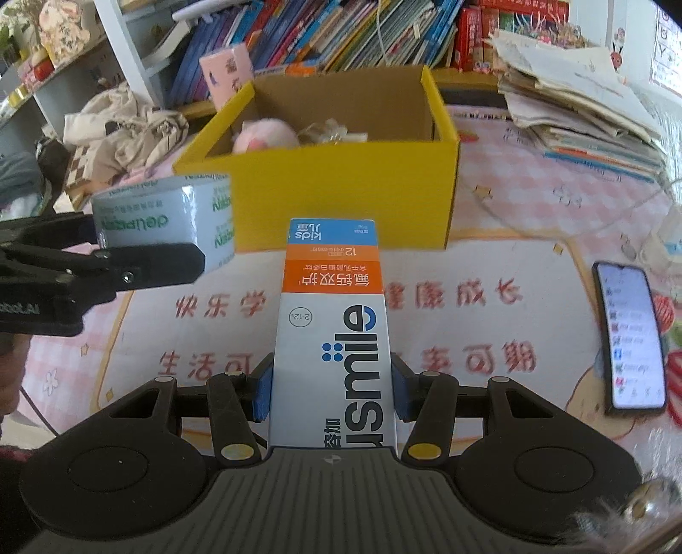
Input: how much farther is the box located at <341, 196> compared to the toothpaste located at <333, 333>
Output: The difference in camera distance, the box located at <341, 196> minus the toothpaste located at <333, 333>, is 14.0 centimetres.
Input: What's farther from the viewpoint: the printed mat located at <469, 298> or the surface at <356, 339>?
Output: Between the surface at <356, 339> and the printed mat located at <469, 298>, the one that lies farther from the camera is the printed mat located at <469, 298>.
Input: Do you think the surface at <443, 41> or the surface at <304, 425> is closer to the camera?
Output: Between the surface at <443, 41> and the surface at <304, 425>, the one more in the foreground is the surface at <304, 425>.
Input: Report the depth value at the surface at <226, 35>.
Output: In this image, the depth of the surface at <226, 35> is roughly 47.5 centimetres.
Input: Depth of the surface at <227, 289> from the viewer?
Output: The range from the camera to the surface at <227, 289> is 31.3 centimetres.
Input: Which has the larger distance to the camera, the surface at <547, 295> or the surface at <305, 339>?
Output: Of the surface at <547, 295> and the surface at <305, 339>, the more remote from the camera is the surface at <547, 295>.
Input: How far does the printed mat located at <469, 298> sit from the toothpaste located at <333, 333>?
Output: The real-world distance between the toothpaste located at <333, 333> and the printed mat located at <469, 298> is approximately 18.9 centimetres.
